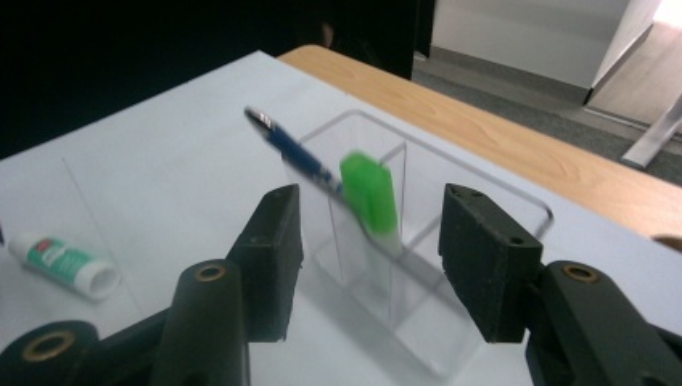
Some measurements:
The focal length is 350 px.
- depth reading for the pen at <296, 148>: 19.0 cm.
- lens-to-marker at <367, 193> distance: 16.0 cm.
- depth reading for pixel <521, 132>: 38.3 cm.
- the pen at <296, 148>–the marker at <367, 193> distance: 5.3 cm.
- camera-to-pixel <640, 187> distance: 31.2 cm.
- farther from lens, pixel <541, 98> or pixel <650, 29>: Pixel <650, 29>.
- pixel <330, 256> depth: 22.9 cm.
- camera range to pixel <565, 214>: 27.3 cm.
